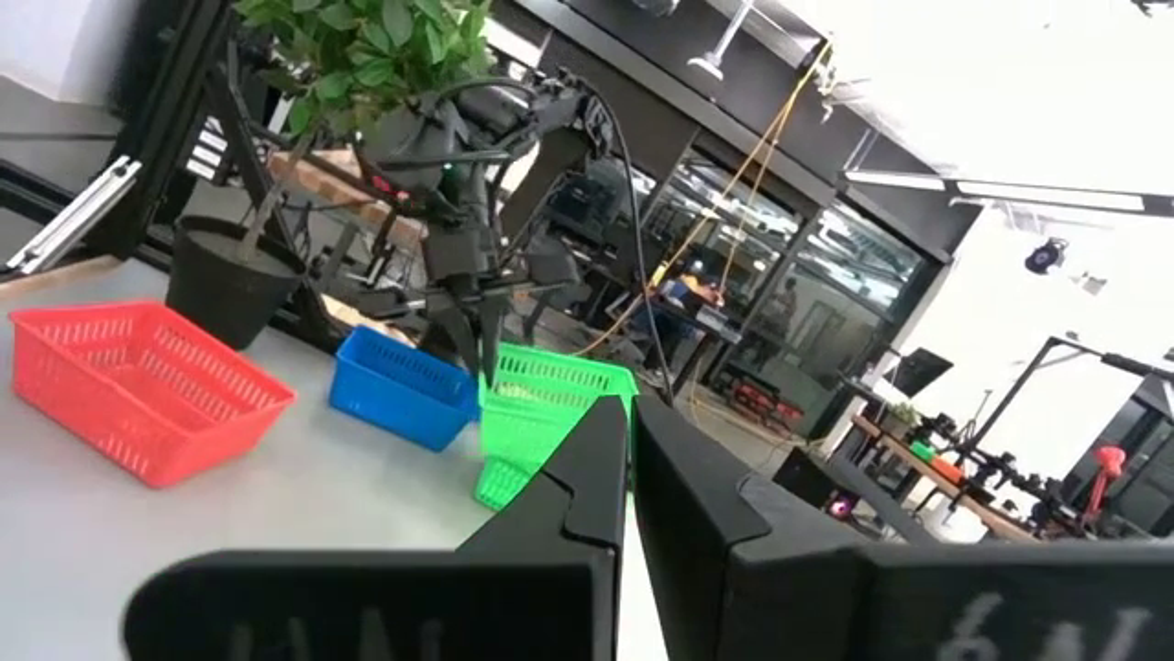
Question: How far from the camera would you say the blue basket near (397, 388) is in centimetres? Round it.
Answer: It's about 64 centimetres away.

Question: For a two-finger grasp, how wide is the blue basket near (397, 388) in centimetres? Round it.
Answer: Somewhere near 15 centimetres.

